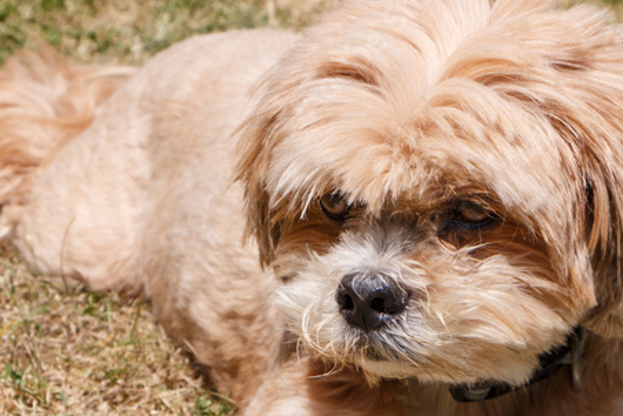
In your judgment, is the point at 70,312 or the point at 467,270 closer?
the point at 467,270

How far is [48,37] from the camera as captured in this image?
564 cm

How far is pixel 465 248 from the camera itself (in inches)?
115

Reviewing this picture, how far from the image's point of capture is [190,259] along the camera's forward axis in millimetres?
3999

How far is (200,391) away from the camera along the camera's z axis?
4016 millimetres

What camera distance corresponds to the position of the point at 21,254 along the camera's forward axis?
465 centimetres

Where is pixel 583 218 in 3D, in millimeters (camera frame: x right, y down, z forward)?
(598, 23, 2961)

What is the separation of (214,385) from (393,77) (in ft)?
4.73

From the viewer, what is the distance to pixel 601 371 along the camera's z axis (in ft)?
10.8

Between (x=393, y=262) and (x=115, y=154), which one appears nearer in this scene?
(x=393, y=262)

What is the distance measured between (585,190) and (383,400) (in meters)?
0.76

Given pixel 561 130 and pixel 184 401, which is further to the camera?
pixel 184 401

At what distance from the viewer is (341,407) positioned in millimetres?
3334

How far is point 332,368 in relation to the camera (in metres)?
3.32

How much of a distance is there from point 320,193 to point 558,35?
0.65m

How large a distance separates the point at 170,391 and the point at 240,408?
0.30 meters

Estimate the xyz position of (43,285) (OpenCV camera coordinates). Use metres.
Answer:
(-0.89, 0.26, 4.45)

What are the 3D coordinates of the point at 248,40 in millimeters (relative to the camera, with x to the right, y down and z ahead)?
(-207, -552, 4446)

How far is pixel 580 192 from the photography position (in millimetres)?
2923

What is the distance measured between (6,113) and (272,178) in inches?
82.2

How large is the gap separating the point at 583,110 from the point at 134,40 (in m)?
3.11

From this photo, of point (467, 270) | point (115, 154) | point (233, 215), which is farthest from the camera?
point (115, 154)

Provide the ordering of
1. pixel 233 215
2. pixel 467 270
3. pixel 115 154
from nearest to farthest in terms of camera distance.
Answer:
pixel 467 270 → pixel 233 215 → pixel 115 154
